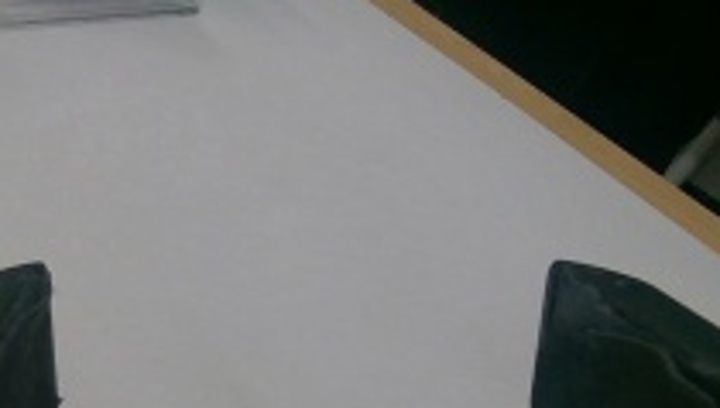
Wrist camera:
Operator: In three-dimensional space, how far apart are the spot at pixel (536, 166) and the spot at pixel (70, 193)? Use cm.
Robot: about 24.6 cm
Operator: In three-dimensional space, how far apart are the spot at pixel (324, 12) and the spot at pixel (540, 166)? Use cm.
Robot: about 15.3 cm
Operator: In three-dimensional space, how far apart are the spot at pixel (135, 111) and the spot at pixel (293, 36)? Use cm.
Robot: about 13.5 cm
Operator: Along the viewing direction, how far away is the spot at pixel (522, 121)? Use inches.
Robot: about 17.3 in
